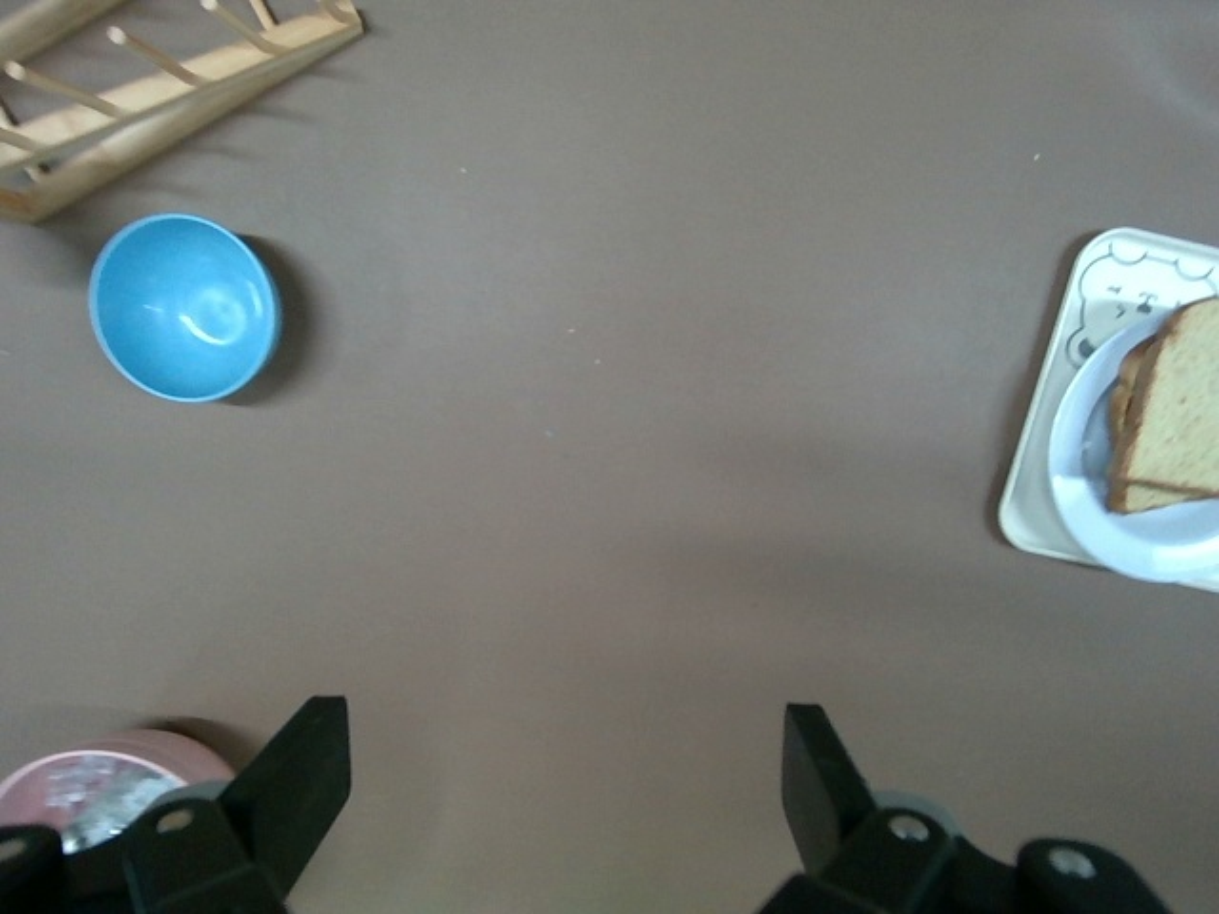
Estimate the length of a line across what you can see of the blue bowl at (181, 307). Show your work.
Real size ~ 13.7 cm
Edge pixels: (183, 216), (183, 400)
Size in pixels = 400 - 216 = 184 px
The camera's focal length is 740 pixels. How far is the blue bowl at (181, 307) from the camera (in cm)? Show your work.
Depth = focal length * real size / size in pixels = 740 * 13.7 / 184 = 55.1 cm
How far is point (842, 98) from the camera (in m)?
0.570
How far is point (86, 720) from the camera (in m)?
0.645
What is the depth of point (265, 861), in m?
0.117
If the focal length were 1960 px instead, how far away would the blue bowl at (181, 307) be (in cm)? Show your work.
Depth = focal length * real size / size in pixels = 1960 * 13.7 / 184 = 145.9 cm
